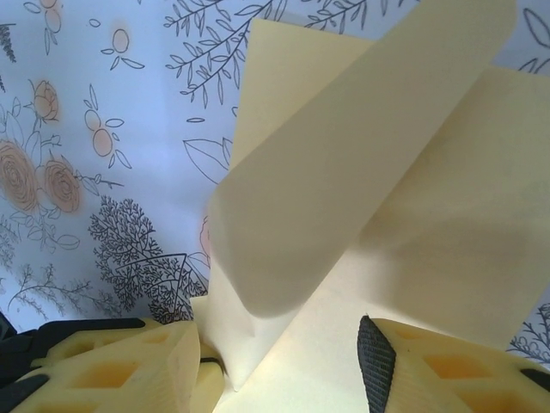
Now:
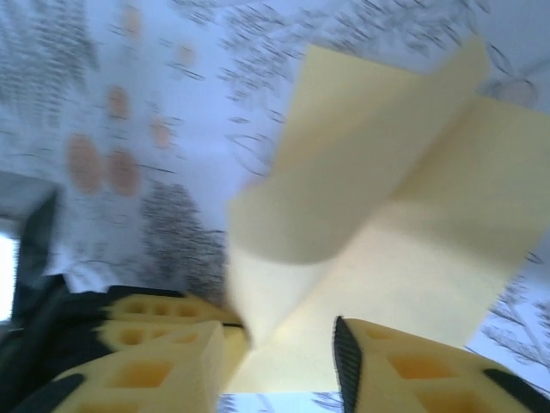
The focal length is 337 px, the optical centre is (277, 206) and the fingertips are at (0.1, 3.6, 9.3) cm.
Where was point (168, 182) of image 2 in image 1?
[115, 197]
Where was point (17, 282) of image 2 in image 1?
out of view
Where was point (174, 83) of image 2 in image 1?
[108, 73]
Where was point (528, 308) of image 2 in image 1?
out of view
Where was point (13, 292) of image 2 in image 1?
out of view
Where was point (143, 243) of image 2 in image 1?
[97, 267]
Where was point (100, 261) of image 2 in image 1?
[51, 286]
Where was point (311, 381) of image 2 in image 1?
out of view
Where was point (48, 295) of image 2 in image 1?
out of view
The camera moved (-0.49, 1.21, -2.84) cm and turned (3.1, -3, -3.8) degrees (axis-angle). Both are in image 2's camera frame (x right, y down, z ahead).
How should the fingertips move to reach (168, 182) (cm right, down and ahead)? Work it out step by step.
In image 1: (115, 197)
Lens distortion: small
Corrected for the turn = (115, 197) rotated by (-3.1, 3, 3.8) degrees = (137, 205)
Shift in x = 137 − 168 = -31 px
Pixels from centre = 137 − 277 = -140 px
Depth = (focal length × move right − pixels from centre × move ahead) / shift = (337 × (-0.49) − (-140) × (-2.84)) / (-31) = (-165.13 − 397.6) / (-31) = -562.73 / (-31) = 18.2 cm
Right of the camera = (x − centre x) × depth / focal length = (168 − 277) × 18.2 / 337 = -5.9 cm
Down from the camera = (y − centre y) × depth / focal length = (182 − 206) × 18.2 / 337 = -1.3 cm
From the fingertips = (right, down, depth) − fingertips = (-5.9, -1.3, 18.2) − (0.1, 3.6, 9.3) = (-6.0, -4.9, 8.9) cm
Between the fingers? no
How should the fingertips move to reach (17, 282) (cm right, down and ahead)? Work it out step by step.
In image 1: out of view, so can't triangulate
Estimated depth ≈ 11.8 cm
Right of the camera = (x − centre x) × depth / focal length = (17 − 277) × 11.8 / 337 = -9.1 cm
Down from the camera = (y − centre y) × depth / focal length = (282 − 206) × 11.8 / 337 = 2.7 cm
From the fingertips = (right, down, depth) − fingertips = (-9.1, 2.7, 11.8) − (0.1, 3.6, 9.3) = (-9.2, -0.9, 2.5) cm
Between the fingers? no
